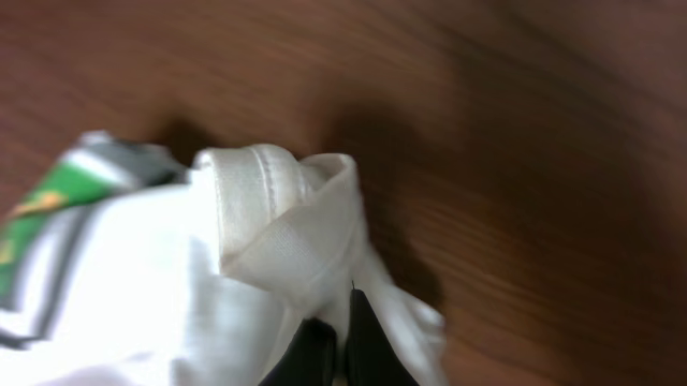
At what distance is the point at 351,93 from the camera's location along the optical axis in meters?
0.20

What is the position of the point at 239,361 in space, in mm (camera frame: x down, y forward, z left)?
(61, 123, 36)

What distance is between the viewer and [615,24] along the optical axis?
0.22m

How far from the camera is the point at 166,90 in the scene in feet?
0.64

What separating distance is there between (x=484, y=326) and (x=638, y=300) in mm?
93

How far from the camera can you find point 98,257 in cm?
12.7

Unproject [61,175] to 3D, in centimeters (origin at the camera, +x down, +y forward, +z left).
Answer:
(-0.7, 14.3, 11.6)

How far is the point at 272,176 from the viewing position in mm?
117

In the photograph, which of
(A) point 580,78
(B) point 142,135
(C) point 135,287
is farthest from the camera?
(A) point 580,78

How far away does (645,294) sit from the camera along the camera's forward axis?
0.659ft

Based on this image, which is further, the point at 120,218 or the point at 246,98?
the point at 246,98

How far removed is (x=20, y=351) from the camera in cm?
13.0

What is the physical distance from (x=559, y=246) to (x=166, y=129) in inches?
9.19

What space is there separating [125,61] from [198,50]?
0.04m

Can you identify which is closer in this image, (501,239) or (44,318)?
(44,318)

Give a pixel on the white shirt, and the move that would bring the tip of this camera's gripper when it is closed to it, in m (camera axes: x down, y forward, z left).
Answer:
[341, 330], offset (-0.005, -0.020, -0.001)

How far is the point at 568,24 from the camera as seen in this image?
215 mm

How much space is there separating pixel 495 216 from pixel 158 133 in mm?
196
